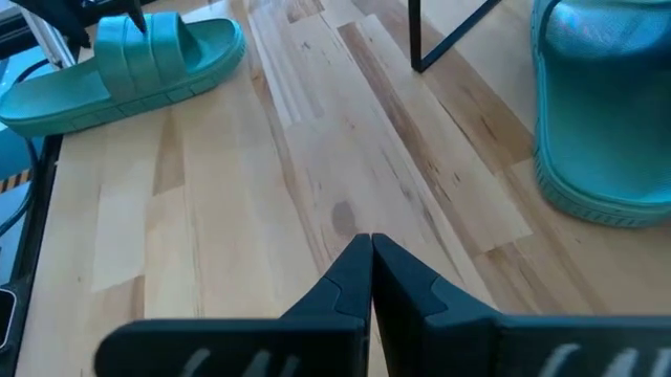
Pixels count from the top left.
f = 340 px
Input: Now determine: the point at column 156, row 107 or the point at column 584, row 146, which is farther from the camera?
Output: point at column 156, row 107
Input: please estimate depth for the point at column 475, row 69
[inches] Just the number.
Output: 11.7
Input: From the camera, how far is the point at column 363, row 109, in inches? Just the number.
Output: 11.7
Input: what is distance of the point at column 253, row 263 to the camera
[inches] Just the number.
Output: 9.5
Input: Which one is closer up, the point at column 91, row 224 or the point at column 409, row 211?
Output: point at column 409, row 211
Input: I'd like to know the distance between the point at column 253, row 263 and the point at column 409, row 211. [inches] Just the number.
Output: 4.6
